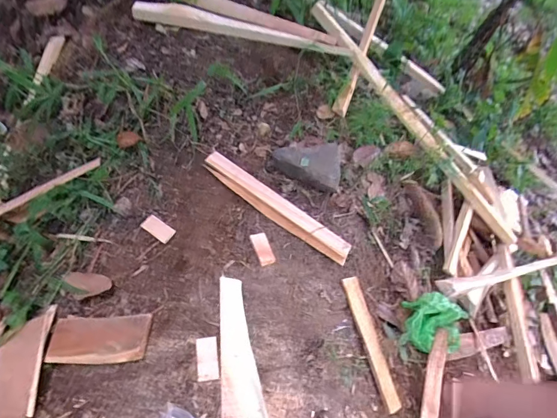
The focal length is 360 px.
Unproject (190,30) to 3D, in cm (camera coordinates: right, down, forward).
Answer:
(-25.6, -51.9, 105.4)

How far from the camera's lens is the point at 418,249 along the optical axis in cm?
104.8

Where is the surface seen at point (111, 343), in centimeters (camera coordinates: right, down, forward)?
(-30.6, 24.8, 66.6)

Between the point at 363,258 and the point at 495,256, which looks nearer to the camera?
the point at 363,258

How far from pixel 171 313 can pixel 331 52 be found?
35.26 inches

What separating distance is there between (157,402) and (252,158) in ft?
1.847

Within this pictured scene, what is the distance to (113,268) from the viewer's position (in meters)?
0.762

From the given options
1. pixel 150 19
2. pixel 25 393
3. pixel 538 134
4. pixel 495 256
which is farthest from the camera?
pixel 538 134

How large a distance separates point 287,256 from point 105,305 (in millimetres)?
387

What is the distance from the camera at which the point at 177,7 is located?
1014 millimetres

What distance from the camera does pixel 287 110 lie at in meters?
1.023

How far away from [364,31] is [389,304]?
1.139m

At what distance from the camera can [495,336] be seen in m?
1.010

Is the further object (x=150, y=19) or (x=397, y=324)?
(x=150, y=19)

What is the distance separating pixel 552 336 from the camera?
3.881 ft

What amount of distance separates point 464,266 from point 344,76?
695 mm

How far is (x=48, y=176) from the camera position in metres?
0.908

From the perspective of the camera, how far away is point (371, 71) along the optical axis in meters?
1.207

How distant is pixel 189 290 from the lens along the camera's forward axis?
28.90 inches

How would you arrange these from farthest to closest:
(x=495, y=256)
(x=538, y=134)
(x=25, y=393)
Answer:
(x=538, y=134) → (x=495, y=256) → (x=25, y=393)

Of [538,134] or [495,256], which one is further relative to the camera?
[538,134]

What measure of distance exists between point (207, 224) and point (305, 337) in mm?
321

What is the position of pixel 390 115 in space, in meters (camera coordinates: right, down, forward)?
(0.359, -0.301, 1.164)
